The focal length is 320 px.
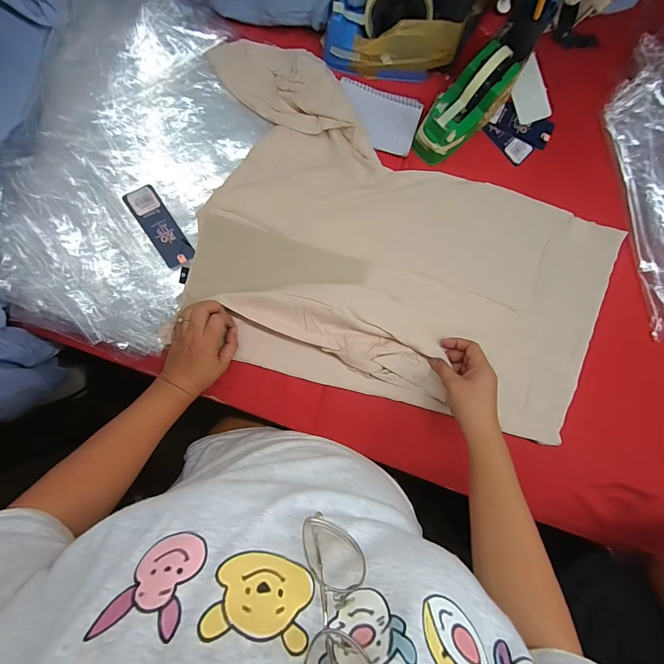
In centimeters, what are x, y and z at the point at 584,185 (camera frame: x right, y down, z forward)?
(40.3, -23.5, 51.8)

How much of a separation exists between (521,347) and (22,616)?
623 millimetres

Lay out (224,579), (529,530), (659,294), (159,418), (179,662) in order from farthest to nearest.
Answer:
(659,294) → (159,418) → (529,530) → (224,579) → (179,662)

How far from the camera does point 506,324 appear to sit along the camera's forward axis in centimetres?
54.5

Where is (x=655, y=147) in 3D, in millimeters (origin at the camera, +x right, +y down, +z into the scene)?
(490, -279, 490)

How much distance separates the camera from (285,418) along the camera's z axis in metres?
0.528

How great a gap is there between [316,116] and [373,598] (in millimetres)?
570

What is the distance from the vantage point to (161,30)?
0.446 meters

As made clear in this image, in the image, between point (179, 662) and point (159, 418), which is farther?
point (159, 418)

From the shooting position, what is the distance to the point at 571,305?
0.528 m

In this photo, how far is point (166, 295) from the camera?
19.25 inches

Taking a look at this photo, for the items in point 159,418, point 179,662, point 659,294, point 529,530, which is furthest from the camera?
point 659,294

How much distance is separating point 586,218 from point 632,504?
1.629 ft

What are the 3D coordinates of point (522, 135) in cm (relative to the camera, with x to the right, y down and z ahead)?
(30.3, -31.2, 51.4)

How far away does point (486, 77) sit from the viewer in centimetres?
42.2

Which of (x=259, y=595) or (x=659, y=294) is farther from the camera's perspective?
(x=659, y=294)

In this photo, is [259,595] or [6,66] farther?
[6,66]

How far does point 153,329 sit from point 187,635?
425mm

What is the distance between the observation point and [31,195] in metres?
0.420

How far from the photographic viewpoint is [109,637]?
153 millimetres

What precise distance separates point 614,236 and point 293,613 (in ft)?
2.174

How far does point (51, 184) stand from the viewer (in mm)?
435

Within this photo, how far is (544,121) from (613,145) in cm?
11.2
